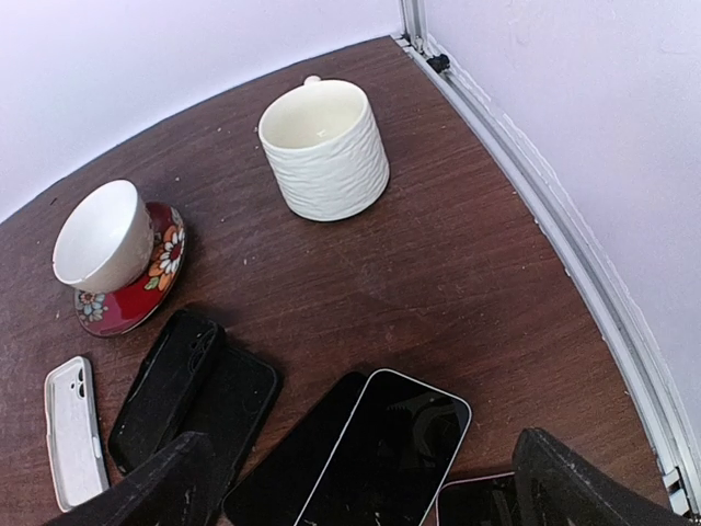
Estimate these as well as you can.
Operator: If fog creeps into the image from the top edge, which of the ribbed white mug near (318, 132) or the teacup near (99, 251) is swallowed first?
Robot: the ribbed white mug
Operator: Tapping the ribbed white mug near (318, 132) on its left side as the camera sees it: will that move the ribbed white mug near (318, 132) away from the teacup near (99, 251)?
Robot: yes
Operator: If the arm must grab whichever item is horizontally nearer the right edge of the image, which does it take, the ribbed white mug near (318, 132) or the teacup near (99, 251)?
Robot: the ribbed white mug
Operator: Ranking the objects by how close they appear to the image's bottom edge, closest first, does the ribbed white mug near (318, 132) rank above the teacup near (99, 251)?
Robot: no
